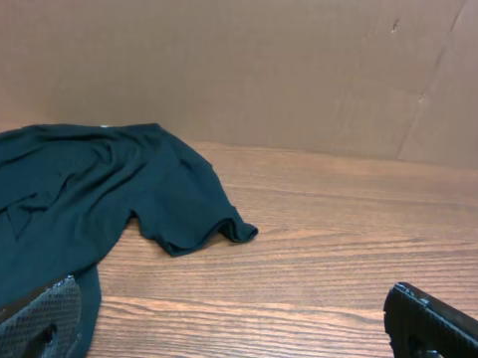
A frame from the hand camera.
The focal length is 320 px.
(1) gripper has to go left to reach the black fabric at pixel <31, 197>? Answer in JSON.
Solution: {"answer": true}
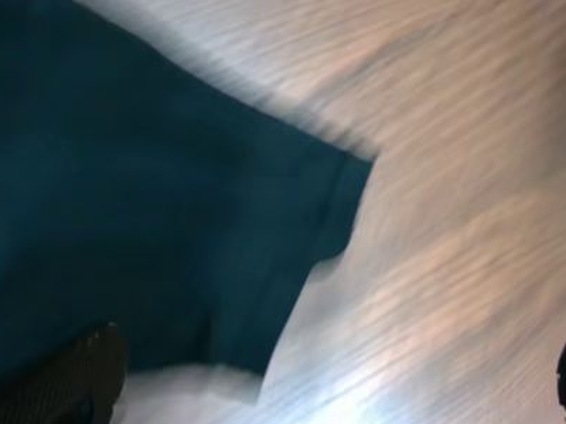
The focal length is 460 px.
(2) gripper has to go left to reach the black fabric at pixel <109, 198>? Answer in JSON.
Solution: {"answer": true}
